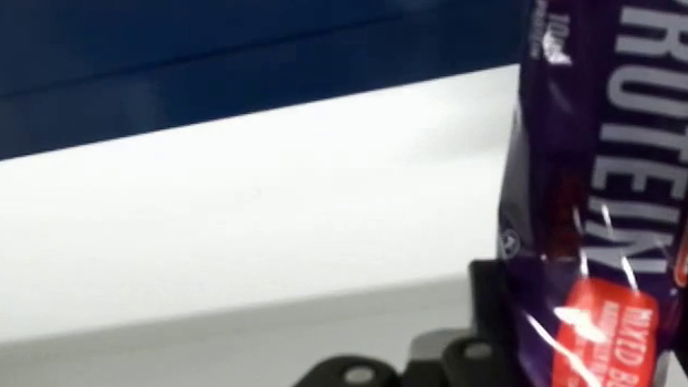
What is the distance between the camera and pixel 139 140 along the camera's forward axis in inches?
9.98

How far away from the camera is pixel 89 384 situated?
0.586 metres

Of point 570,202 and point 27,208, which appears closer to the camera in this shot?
point 570,202

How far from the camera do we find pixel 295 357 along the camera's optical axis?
541 millimetres

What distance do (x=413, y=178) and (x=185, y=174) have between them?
0.079 m

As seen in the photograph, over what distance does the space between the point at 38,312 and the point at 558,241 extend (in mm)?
377

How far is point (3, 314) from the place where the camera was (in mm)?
458

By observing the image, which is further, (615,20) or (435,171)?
(435,171)

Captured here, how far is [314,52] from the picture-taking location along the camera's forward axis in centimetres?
23.8

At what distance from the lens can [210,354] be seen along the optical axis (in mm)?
561

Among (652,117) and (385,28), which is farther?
(385,28)

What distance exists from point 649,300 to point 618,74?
42 mm

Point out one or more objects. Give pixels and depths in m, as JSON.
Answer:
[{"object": "purple pack", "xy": [648, 86], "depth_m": 0.129}]

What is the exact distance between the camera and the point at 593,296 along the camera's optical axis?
0.144 meters

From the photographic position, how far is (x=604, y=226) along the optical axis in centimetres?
13.9

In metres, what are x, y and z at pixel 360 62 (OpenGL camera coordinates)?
(0.005, 0.037, -0.233)

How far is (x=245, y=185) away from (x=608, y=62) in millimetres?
184

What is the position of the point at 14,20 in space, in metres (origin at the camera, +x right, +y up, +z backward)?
(-0.104, 0.055, -0.276)
